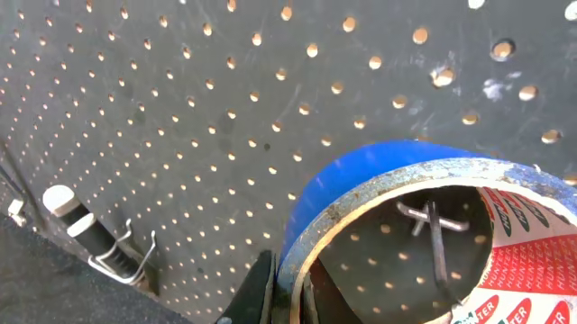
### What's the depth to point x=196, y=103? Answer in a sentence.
Point x=196, y=103 sits 6.6 in from the camera.

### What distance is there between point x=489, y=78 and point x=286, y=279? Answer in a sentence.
Going straight from point x=489, y=78 to point x=286, y=279 covers 4.0 in.

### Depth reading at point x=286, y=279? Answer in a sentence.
The range from the camera to point x=286, y=279 is 3.2 in.

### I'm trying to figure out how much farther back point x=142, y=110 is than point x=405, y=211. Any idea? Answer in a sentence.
The depth of point x=142, y=110 minus the depth of point x=405, y=211 comes out to 1.8 in.

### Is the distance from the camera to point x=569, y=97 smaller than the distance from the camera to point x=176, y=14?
yep

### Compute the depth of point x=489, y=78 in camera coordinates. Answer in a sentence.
Point x=489, y=78 sits 4.3 in from the camera.

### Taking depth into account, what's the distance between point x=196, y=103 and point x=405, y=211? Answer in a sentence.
Point x=196, y=103 and point x=405, y=211 sit about 4.9 in from each other.

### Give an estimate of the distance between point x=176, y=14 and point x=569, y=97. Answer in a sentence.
Measured point to point, point x=176, y=14 and point x=569, y=97 are 6.6 in apart.

